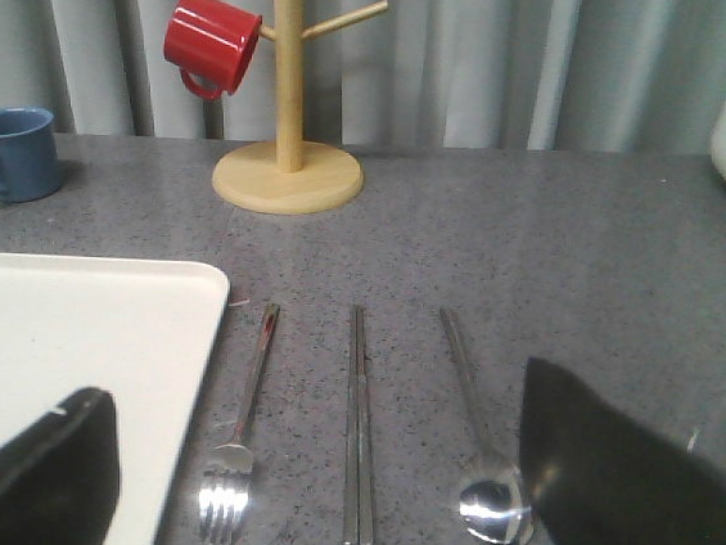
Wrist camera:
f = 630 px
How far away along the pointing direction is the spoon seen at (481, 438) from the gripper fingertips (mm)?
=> In the gripper's forward direction, the gap from the tips to the spoon seen at (481, 438) measures 194 mm.
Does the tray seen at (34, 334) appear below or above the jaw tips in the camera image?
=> The tray seen at (34, 334) appears above the jaw tips in the camera image.
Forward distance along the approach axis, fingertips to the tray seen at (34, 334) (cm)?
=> For the fingertips to be even with the tray seen at (34, 334), the arm must advance 28.0 cm.
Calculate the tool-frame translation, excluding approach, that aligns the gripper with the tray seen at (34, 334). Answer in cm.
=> In the gripper's own frame, pointing the fingers straight at the tray seen at (34, 334) calls for a shift of 19.0 cm to the left and 12.8 cm down.
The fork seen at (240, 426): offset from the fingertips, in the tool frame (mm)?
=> Using the gripper's own axes, the move from the fingertips to the fork seen at (240, 426) is 44 mm to the left, 145 mm down and 204 mm forward.
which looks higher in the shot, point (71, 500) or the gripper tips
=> The gripper tips are higher in the shot.
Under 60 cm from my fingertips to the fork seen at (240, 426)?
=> Yep.
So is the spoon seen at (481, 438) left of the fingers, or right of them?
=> With respect to the fingers, the spoon seen at (481, 438) is located on the right.
